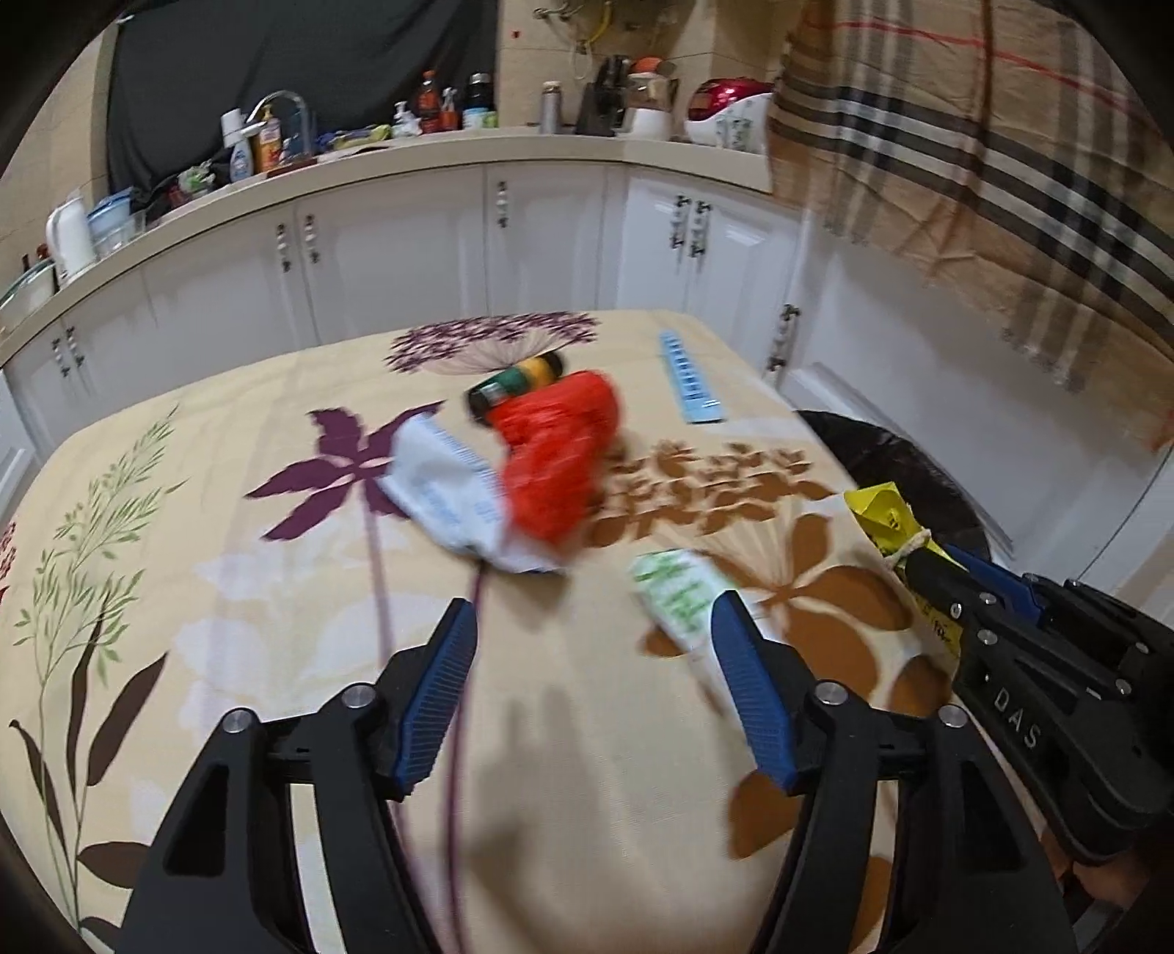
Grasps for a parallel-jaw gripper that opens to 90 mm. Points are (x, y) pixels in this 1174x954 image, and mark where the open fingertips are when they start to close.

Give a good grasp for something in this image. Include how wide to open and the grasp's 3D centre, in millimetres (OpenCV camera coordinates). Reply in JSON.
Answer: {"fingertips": [[482, 434], [594, 525]], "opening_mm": 81, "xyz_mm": [-28, -8, 204]}

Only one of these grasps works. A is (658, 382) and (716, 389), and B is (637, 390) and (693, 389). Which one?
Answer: A

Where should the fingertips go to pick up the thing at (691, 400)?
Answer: [[654, 382], [706, 376]]

